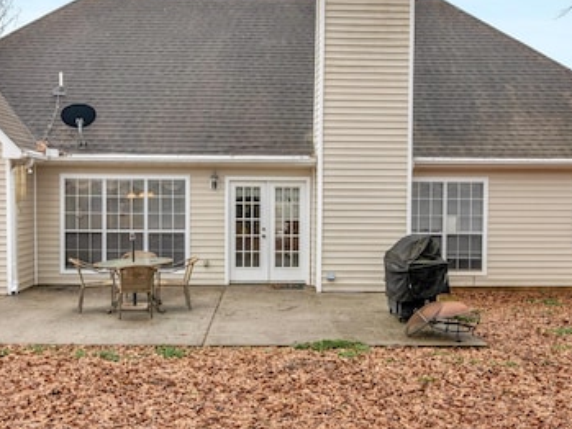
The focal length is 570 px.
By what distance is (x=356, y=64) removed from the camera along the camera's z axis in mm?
11114

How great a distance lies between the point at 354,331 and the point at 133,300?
145 inches

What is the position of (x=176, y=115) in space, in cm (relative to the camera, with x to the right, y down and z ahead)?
(-241, -217, 1218)

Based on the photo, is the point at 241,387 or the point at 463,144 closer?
the point at 241,387

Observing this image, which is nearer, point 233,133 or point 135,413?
point 135,413

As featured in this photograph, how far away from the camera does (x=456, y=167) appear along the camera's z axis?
1202 cm

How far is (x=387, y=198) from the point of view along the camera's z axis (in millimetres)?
11454

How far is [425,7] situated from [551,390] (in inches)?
458

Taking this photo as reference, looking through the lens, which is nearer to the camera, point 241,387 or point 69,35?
point 241,387

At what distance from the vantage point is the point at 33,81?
41.0ft

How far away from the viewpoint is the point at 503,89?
1355 centimetres

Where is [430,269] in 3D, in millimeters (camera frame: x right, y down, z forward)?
(2091, 772, 8831)

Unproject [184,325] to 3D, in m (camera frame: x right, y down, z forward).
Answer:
(-1.56, 1.65, 8.81)

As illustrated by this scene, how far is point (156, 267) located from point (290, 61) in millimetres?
6714

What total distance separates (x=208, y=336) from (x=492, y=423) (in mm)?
3899

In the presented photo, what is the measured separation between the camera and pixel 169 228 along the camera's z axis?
39.0 ft

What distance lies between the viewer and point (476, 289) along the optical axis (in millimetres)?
12434

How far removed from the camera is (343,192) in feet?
37.2

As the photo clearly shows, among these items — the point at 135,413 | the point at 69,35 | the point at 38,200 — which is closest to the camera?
the point at 135,413

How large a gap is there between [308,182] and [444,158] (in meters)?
2.75

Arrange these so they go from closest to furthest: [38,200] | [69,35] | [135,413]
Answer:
[135,413], [38,200], [69,35]

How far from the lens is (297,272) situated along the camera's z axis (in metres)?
12.3

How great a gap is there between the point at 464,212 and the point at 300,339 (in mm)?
5735
